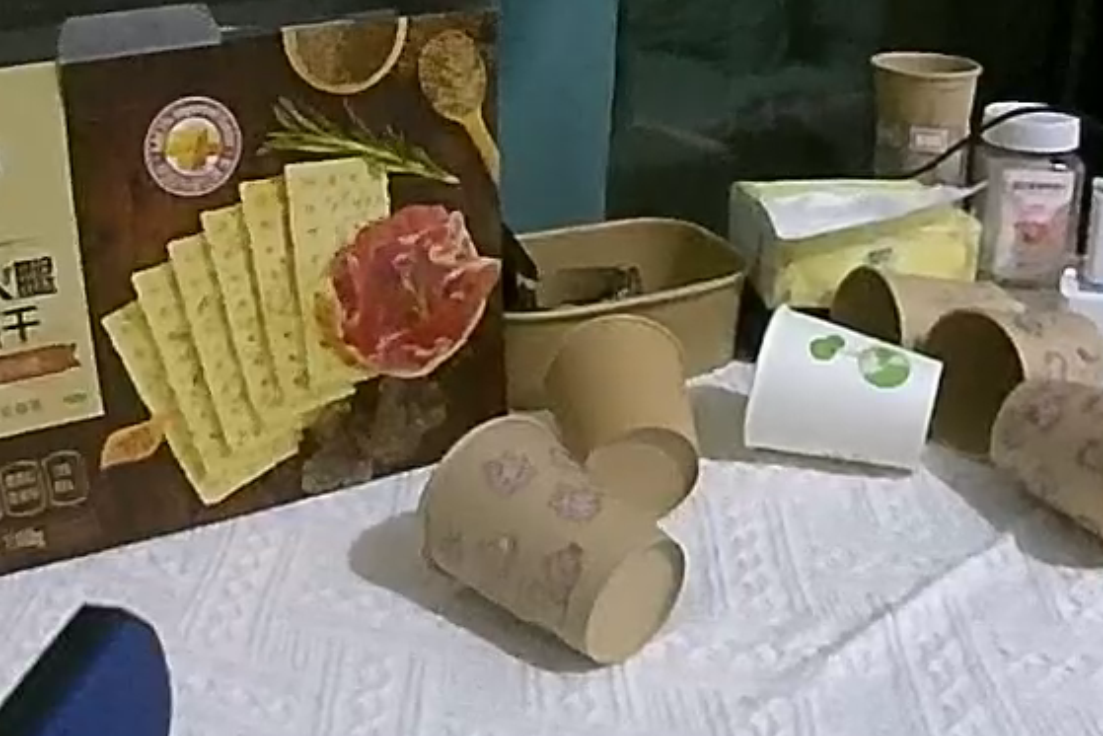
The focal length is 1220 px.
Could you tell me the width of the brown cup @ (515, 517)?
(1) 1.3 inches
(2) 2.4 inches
2
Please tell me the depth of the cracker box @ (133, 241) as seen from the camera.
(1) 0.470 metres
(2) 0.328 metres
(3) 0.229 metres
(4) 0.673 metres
1
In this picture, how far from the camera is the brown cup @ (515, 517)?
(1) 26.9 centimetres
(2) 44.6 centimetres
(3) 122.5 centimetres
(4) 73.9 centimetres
2
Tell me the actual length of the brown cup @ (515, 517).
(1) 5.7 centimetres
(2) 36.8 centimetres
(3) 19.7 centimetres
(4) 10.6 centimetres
4
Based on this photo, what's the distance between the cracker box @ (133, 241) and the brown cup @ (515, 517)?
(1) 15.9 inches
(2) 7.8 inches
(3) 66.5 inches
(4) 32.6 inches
2
